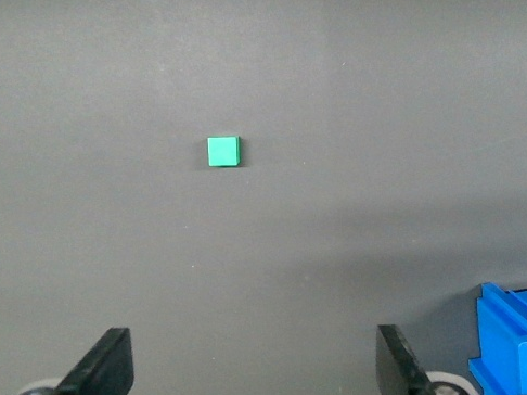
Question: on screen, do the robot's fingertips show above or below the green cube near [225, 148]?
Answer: below

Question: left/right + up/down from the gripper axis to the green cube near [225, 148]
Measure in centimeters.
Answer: left 6.3 cm; up 9.0 cm

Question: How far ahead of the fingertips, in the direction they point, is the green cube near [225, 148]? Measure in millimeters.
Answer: 381 mm

